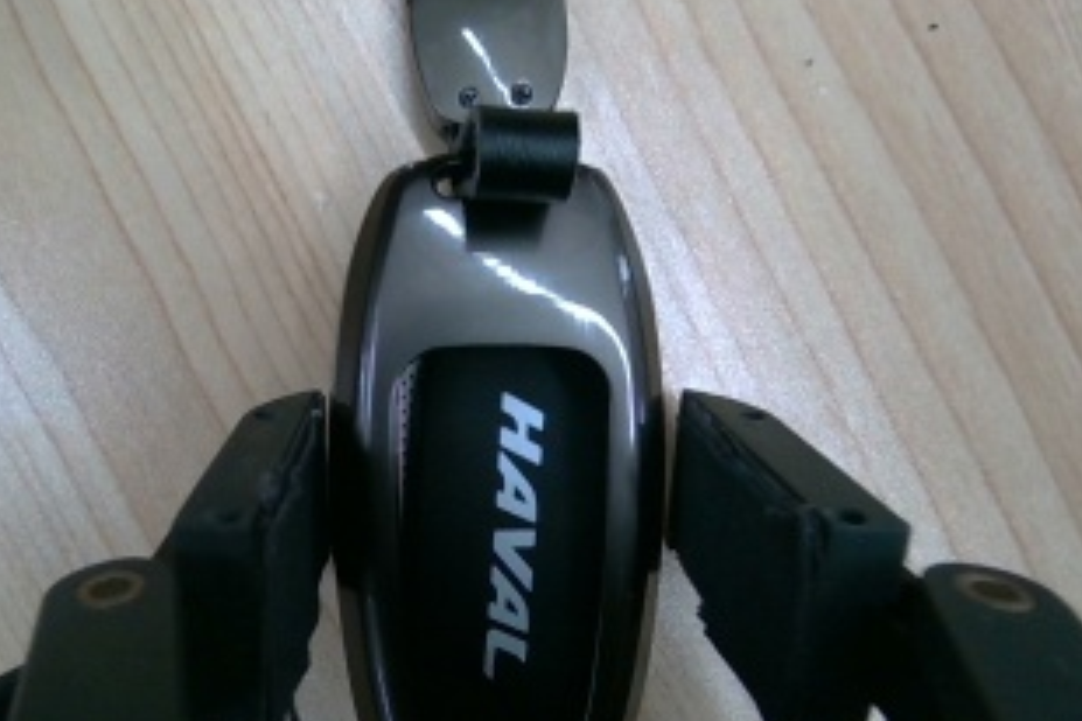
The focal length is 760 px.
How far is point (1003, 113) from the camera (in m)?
0.108
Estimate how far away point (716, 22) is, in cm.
10.7
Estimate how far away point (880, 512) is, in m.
0.067
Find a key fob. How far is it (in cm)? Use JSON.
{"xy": [495, 414], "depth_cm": 8.4}
